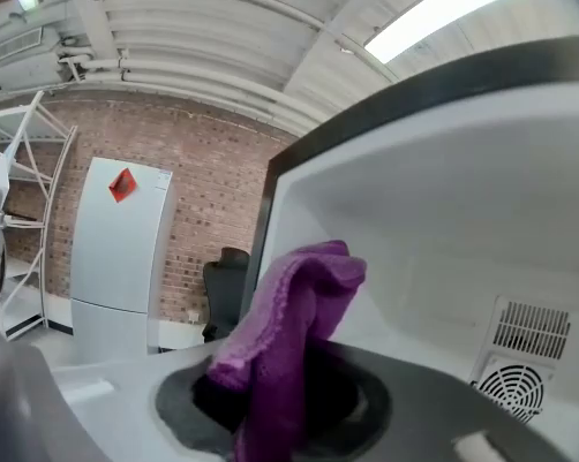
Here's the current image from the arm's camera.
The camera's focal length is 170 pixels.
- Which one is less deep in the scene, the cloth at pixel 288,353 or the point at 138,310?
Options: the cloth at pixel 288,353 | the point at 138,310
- the cloth at pixel 288,353
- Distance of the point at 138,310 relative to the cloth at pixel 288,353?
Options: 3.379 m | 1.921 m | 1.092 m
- 1.092 m
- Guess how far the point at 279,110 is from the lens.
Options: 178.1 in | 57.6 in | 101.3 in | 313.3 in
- 57.6 in
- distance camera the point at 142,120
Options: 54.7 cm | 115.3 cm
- 115.3 cm
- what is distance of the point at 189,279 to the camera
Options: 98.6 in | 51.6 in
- 51.6 in
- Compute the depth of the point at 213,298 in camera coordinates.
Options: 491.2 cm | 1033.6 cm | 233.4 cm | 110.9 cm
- 110.9 cm
